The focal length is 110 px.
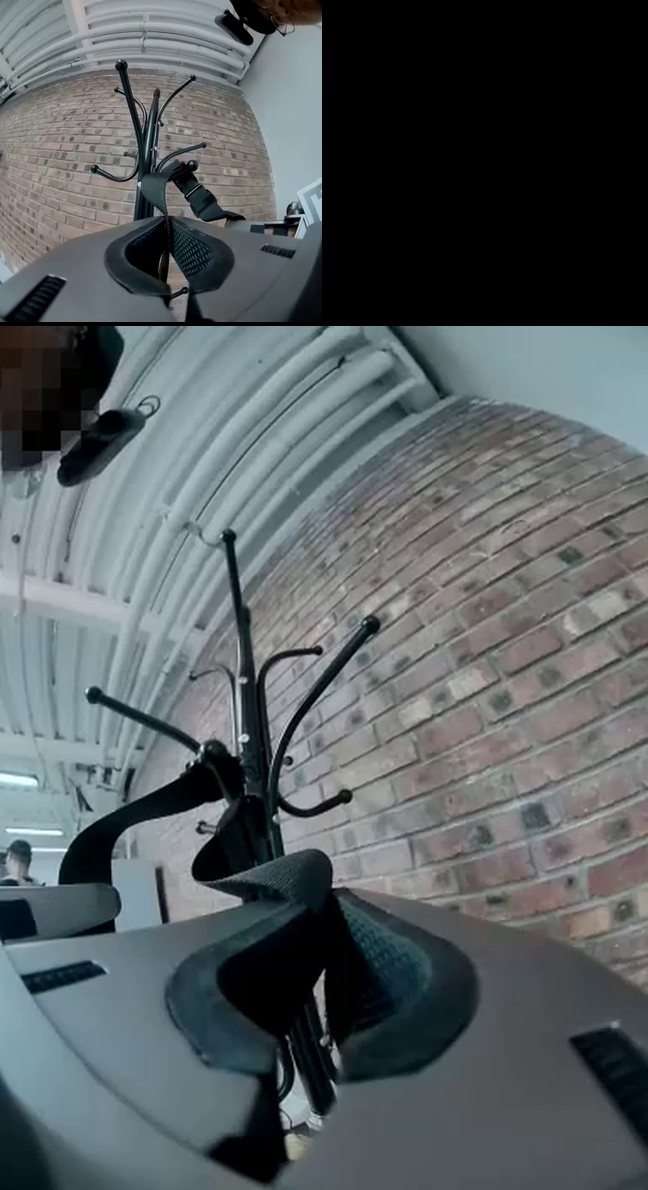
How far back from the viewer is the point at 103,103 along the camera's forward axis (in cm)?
69.4

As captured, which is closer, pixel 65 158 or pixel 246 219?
pixel 246 219

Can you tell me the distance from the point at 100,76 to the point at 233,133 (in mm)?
1366

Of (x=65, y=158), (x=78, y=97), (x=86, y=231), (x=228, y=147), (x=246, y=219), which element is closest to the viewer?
(x=86, y=231)

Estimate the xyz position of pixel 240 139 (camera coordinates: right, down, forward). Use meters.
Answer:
(0.601, -0.164, 0.677)

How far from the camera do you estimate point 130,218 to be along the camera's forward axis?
454 millimetres

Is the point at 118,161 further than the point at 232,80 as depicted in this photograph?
No

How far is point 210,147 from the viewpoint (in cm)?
62.6

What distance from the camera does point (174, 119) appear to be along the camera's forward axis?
2.227 ft

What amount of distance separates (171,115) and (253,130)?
751 millimetres

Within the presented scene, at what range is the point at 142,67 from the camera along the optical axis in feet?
3.06

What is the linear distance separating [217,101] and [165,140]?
66.2 cm

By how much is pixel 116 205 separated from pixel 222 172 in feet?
2.01

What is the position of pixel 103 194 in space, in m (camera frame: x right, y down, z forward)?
(-0.286, 0.167, 0.482)

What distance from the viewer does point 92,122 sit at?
0.63m

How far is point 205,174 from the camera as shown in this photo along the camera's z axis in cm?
55.8

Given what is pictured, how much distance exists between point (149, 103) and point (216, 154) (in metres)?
0.58

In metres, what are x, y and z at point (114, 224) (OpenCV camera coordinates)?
(-0.223, 0.303, 0.435)

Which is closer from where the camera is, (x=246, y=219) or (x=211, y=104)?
(x=246, y=219)

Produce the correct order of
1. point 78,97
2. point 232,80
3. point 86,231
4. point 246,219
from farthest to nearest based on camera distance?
point 232,80 → point 78,97 → point 246,219 → point 86,231

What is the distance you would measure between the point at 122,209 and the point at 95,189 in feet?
0.57

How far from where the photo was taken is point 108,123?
631mm

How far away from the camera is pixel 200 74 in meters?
0.98
